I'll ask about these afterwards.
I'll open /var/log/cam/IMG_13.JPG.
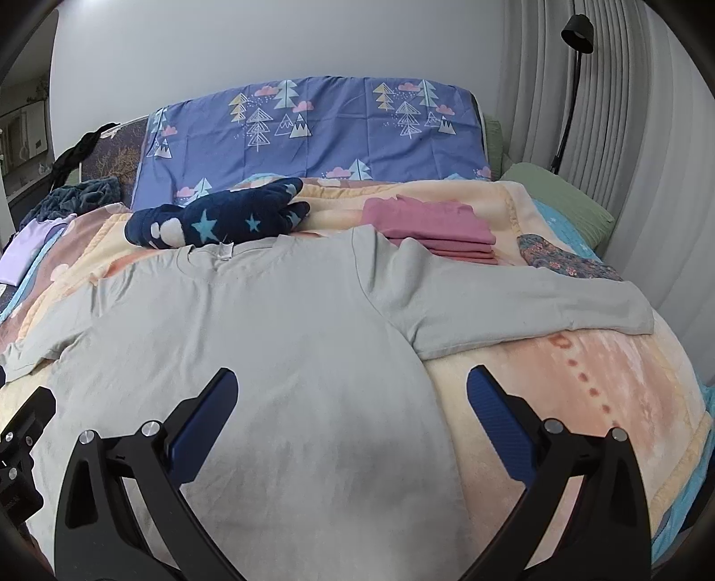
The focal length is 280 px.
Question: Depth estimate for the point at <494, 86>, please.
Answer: About 1064 millimeters.

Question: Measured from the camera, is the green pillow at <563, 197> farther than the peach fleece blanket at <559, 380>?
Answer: Yes.

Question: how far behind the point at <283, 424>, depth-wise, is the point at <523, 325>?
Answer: About 67 millimeters.

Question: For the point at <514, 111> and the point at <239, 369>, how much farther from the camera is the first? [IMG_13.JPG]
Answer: About 816 millimeters.

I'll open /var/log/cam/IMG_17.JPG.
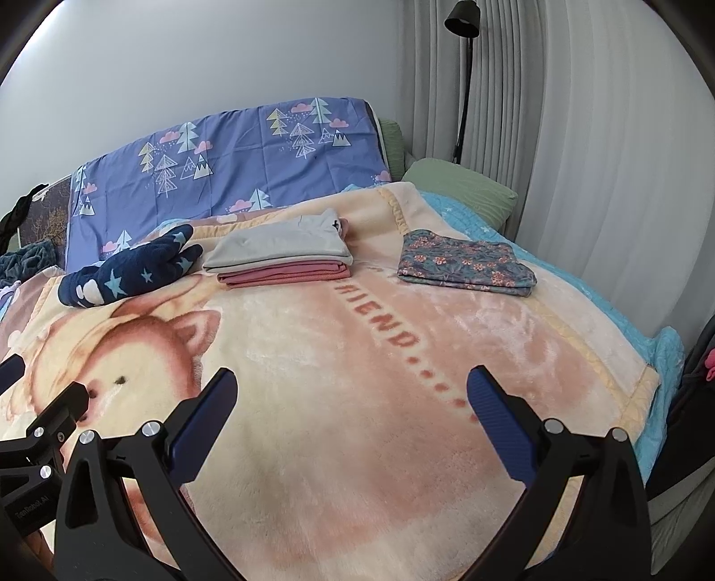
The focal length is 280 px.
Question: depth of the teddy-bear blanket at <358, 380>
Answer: About 255 millimeters.

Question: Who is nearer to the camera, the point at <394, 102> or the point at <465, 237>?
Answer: The point at <465, 237>.

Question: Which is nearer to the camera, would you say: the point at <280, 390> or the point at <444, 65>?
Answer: The point at <280, 390>.

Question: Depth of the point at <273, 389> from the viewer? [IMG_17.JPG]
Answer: About 249 millimeters.

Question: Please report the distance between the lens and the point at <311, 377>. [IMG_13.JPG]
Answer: About 223 millimeters.

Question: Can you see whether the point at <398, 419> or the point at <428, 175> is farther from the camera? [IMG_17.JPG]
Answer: The point at <428, 175>.

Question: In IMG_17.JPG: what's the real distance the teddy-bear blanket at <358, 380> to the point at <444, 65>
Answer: About 1377 millimeters.

